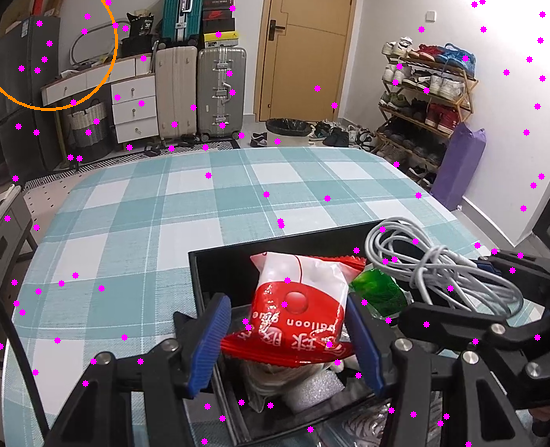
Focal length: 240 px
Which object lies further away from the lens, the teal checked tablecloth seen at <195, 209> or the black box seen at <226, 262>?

The teal checked tablecloth.

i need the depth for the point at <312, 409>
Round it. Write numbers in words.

Thirteen centimetres.

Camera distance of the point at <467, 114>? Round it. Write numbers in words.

One hundred three centimetres.

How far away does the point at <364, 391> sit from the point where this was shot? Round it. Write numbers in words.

Fourteen centimetres.

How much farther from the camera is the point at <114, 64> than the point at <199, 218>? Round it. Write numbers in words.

Eighty-two centimetres.

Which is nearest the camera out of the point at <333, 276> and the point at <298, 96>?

The point at <333, 276>.

